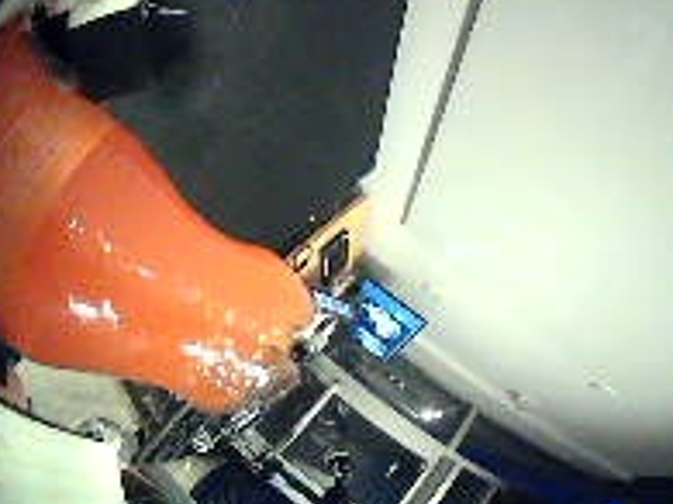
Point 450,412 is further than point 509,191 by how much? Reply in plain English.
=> Close to 144.3 centimetres.
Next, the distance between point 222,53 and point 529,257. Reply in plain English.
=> approx 91.0 centimetres
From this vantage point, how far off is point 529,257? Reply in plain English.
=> The depth is 68.1 centimetres.
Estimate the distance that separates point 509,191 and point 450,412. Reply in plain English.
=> Roughly 228.0 centimetres.
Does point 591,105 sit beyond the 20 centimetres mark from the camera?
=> yes
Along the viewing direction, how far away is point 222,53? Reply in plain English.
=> It's about 29.0 centimetres away.
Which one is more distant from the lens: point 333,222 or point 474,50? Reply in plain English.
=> point 333,222
